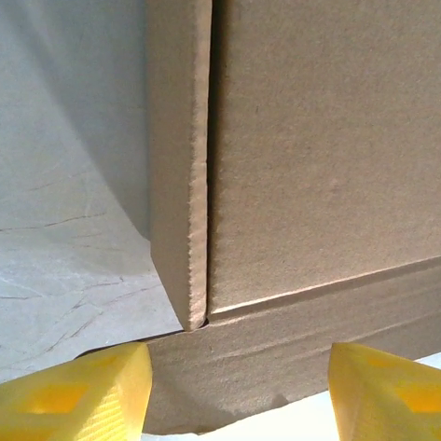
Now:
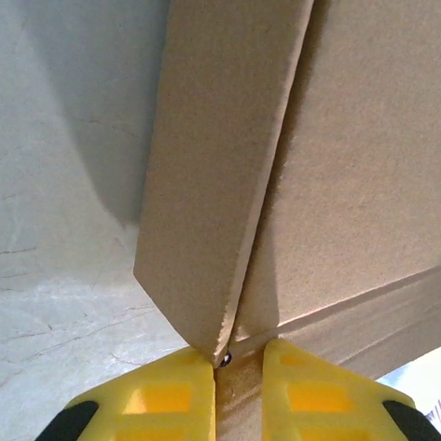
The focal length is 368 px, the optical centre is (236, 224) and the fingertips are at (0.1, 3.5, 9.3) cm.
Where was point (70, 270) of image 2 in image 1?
[131, 233]
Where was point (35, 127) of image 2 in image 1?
[95, 116]
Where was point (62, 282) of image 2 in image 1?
[127, 242]
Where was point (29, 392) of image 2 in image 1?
[110, 330]
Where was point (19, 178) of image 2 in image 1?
[88, 158]
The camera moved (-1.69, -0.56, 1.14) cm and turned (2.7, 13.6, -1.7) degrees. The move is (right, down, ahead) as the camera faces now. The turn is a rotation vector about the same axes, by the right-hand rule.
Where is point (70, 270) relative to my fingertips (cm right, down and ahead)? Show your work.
Match in image 1: (131, 233)
Lens distortion: small
Corrected for the turn = (131, 233) rotated by (-2.7, -13.6, 1.7) degrees = (27, 247)
Shift in x = 27 - 70 = -43 px
Pixels from centre = 27 - 236 = -209 px
Depth = (focal length * move right - pixels from centre * move ahead) / shift = (368 * (-1.69) - (-209) * 1.14) / (-43) = (-621.92 - (-238.26)) / (-43) = -383.66 / (-43) = 8.9 cm
Right of the camera = (x - centre x) * depth / focal length = (70 - 236) * 8.9 / 368 = -4.0 cm
Down from the camera = (y - centre y) * depth / focal length = (270 - 224) * 8.9 / 368 = 1.1 cm
From the fingertips = (right, down, depth) - fingertips = (-4.0, 1.1, 8.9) - (0.1, 3.5, 9.3) = (-4.1, -2.4, -0.4) cm
Between the fingers? no
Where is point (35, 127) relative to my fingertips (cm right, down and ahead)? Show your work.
Match in image 1: (95, 116)
Lens distortion: small
Corrected for the turn = (95, 116) rotated by (-2.7, -13.6, 1.7) degrees = (-11, 116)
Shift in x = -11 - 35 = -46 px
Pixels from centre = -11 - 236 = -247 px
Depth = (focal length * move right - pixels from centre * move ahead) / shift = (368 * (-1.69) - (-247) * 1.14) / (-46) = (-621.92 - (-281.58)) / (-46) = -340.34 / (-46) = 7.4 cm
Right of the camera = (x - centre x) * depth / focal length = (35 - 236) * 7.4 / 368 = -4.0 cm
Down from the camera = (y - centre y) * depth / focal length = (127 - 224) * 7.4 / 368 = -2.0 cm
From the fingertips = (right, down, depth) - fingertips = (-4.0, -2.0, 7.4) - (0.1, 3.5, 9.3) = (-4.1, -5.5, -1.9) cm
Between the fingers? no
